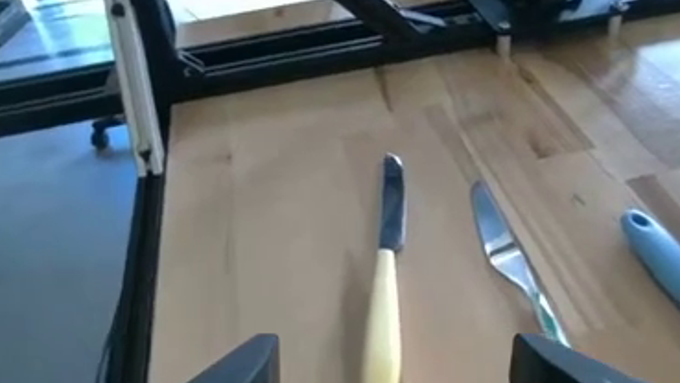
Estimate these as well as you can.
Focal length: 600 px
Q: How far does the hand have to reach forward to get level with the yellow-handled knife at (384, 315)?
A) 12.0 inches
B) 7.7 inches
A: B)
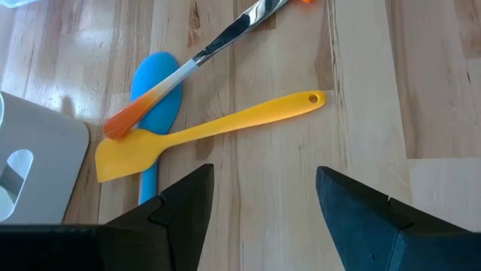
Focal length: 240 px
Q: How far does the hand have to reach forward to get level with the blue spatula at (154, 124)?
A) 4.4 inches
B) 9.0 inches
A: A)
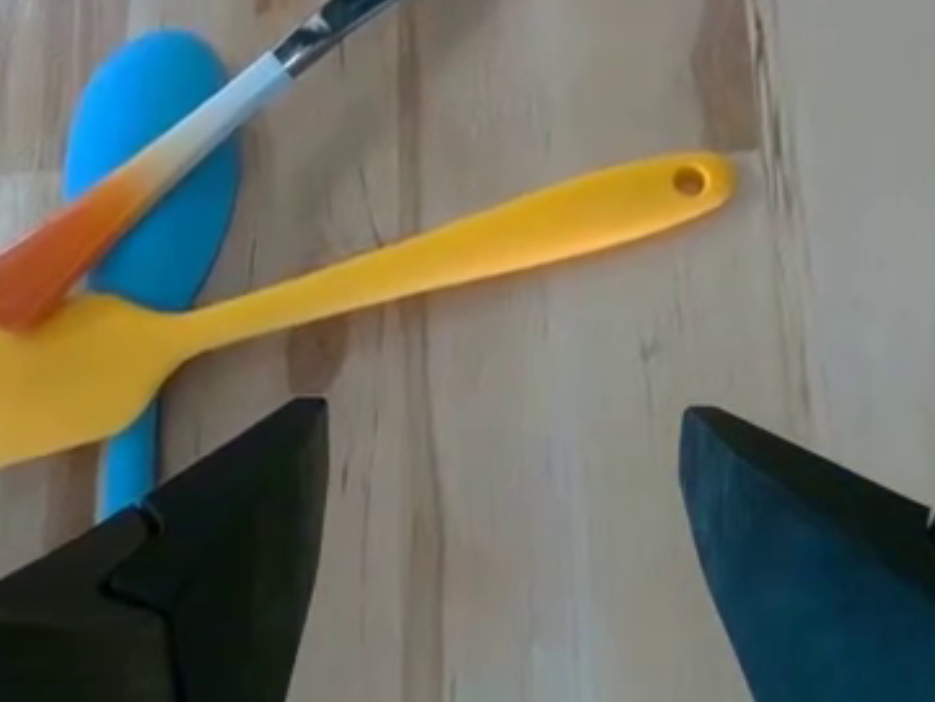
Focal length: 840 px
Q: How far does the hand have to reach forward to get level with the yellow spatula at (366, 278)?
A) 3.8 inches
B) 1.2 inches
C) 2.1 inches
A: A)
